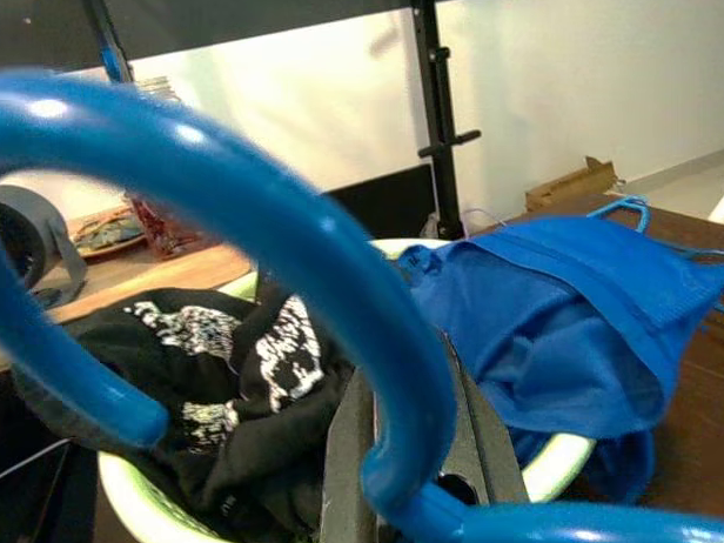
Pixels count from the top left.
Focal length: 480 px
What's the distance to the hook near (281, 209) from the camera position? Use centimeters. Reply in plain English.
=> The estimated depth of the hook near (281, 209) from the camera is 4 centimetres.
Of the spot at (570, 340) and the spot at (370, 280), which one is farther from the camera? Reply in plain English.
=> Of the pair the spot at (370, 280) and the spot at (570, 340), the one farther out is the spot at (570, 340).
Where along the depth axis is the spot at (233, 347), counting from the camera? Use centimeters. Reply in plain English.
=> In camera coordinates, the spot at (233, 347) has a depth of 31 centimetres.
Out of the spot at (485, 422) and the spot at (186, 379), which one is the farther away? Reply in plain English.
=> Of the spot at (485, 422) and the spot at (186, 379), the more distant from the viewpoint is the spot at (186, 379).
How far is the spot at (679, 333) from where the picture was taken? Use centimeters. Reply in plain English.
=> From where the picture was taken, the spot at (679, 333) is about 23 centimetres away.
